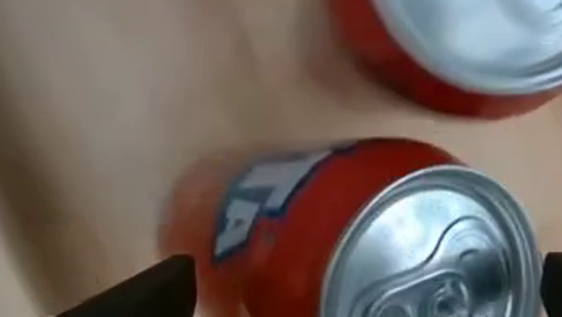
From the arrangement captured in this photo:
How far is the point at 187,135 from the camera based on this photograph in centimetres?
21.1

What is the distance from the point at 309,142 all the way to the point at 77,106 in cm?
9.0

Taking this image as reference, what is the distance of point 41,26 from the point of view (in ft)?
0.675

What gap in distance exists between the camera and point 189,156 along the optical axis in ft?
0.695

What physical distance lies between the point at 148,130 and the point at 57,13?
0.176 ft

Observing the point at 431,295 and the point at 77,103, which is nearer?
the point at 431,295

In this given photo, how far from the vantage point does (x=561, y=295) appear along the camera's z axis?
94 mm

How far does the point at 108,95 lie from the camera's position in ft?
0.685

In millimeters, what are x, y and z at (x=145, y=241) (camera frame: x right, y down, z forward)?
(-54, 33, 215)

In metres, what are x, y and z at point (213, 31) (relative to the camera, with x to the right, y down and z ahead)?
(-0.025, -0.048, 0.208)

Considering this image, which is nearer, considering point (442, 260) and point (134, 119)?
point (442, 260)

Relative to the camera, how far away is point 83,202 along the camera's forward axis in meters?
0.213

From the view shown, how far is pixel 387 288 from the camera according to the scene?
0.096m

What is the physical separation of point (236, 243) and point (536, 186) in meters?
0.156

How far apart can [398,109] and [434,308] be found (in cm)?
12.4

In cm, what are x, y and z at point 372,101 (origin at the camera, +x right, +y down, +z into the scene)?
(3.7, -2.3, 21.2)

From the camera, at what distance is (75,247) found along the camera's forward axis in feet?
0.703

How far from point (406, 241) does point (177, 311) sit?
0.044 metres

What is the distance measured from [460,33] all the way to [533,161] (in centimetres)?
14.8

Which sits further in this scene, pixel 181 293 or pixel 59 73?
pixel 59 73

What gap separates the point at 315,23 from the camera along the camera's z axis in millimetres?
208
